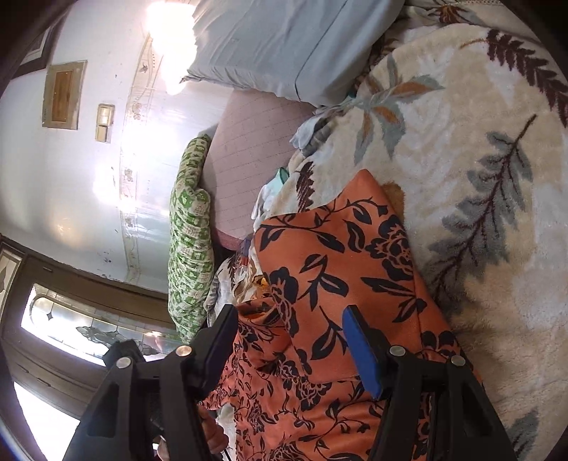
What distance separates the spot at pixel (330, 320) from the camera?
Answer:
145 mm
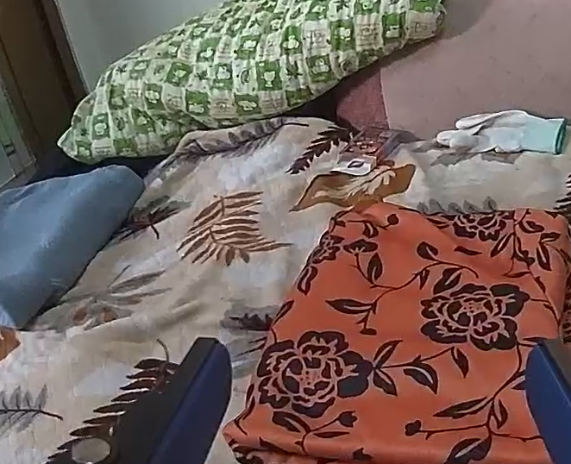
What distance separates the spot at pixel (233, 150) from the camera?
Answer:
838 mm
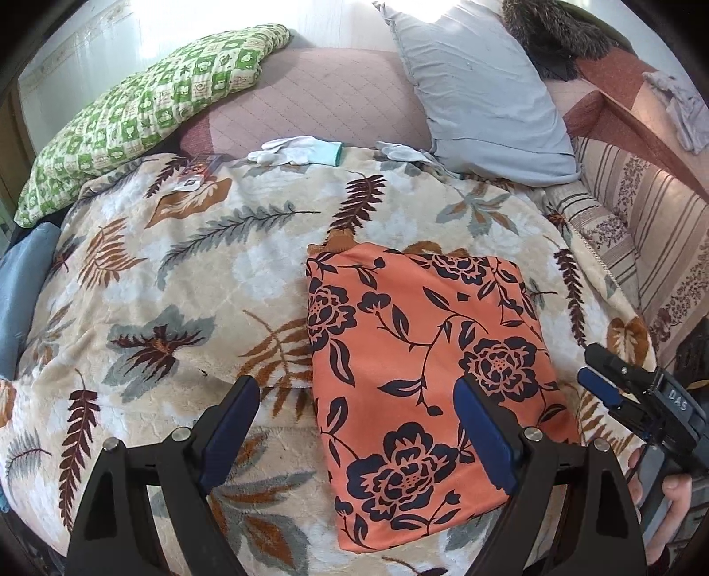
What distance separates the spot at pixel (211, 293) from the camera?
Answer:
287 mm
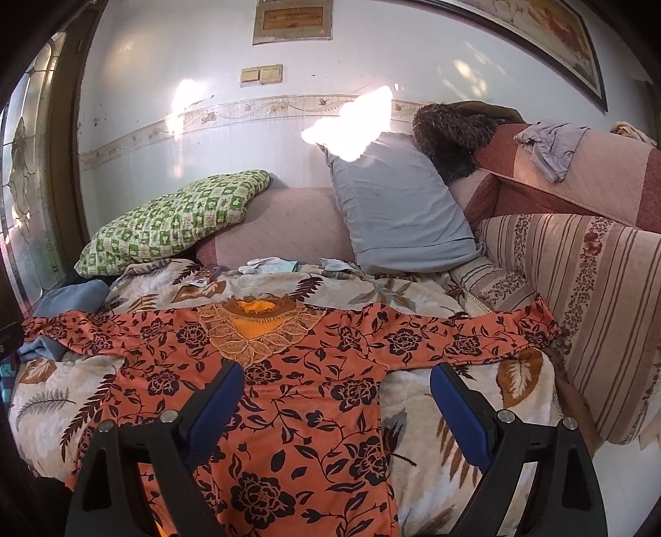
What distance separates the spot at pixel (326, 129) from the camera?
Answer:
857 mm
